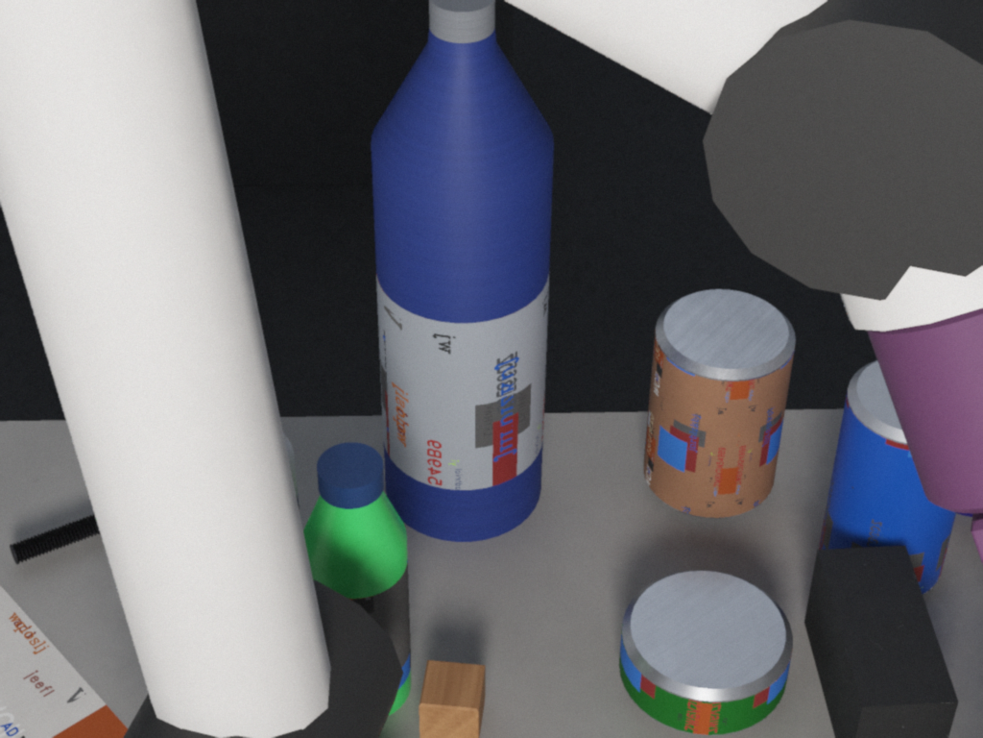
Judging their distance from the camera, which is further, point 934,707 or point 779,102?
point 934,707

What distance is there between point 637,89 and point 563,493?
181.5cm

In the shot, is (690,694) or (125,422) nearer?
(125,422)

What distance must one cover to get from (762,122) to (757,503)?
507mm

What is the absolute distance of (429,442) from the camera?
3.113 ft

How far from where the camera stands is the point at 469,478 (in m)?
0.961

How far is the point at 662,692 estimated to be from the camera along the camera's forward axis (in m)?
0.881

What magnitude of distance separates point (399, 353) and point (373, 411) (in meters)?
1.291

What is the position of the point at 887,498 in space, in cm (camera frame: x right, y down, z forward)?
(19.8, 6.5, 91.0)

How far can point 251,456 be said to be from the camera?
0.633m

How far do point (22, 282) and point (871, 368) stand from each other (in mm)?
1686

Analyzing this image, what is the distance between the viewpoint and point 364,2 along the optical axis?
2372 millimetres

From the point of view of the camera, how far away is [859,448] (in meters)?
0.905

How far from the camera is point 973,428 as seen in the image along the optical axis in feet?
1.829

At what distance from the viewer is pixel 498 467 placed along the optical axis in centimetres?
96.2

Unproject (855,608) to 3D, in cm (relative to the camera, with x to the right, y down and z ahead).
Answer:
(17.8, 11.7, 88.6)

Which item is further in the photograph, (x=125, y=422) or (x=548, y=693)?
(x=548, y=693)
